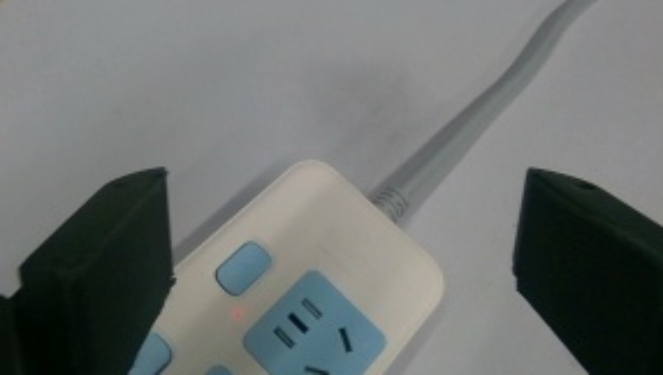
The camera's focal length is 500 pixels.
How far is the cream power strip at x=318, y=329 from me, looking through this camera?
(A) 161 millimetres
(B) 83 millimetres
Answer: A
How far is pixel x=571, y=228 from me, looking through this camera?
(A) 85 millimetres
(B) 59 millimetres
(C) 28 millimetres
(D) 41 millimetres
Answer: A
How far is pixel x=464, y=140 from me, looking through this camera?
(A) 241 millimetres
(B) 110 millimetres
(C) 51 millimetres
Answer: A
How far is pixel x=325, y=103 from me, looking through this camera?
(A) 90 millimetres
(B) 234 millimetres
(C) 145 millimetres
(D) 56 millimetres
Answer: B
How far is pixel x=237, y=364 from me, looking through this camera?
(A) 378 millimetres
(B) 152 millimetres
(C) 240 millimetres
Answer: B
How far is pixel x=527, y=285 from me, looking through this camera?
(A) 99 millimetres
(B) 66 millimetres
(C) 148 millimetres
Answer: A
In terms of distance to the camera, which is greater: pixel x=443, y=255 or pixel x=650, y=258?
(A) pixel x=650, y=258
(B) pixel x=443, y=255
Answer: B
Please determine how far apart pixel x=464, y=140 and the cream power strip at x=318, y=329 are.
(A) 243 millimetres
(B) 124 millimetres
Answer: B
